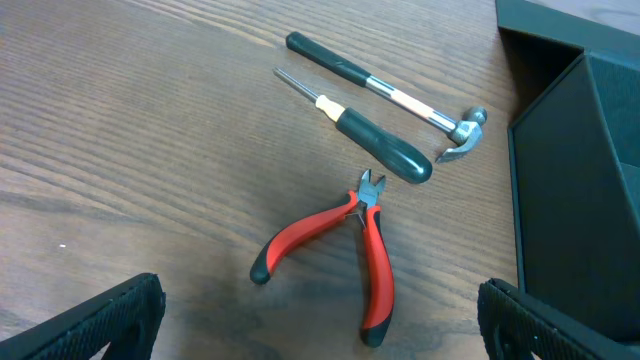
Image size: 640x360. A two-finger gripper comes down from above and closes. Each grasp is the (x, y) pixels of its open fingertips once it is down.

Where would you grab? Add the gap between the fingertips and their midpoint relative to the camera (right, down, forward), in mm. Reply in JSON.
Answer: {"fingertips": [[371, 107], [391, 81]], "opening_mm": 41, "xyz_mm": [49, -73, 272]}

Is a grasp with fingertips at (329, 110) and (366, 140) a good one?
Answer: No

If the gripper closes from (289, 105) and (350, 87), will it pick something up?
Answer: No

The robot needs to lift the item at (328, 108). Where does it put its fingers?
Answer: [[348, 151], [379, 124]]

